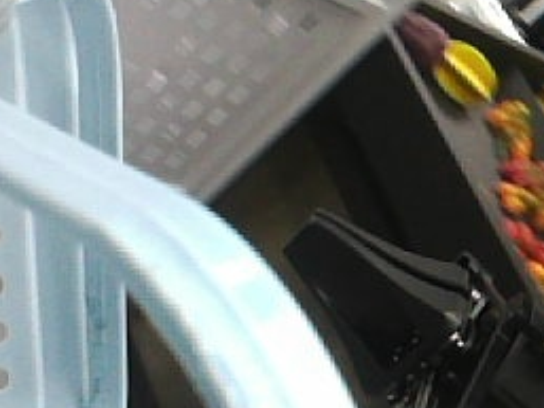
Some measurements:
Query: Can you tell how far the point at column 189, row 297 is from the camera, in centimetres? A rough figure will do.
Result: It's 10 centimetres away.
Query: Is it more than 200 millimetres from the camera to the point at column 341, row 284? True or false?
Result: True
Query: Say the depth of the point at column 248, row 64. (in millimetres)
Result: Looks like 1013 millimetres.
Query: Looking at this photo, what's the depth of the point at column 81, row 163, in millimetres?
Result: About 117 millimetres from the camera.
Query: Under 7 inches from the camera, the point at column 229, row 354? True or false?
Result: True
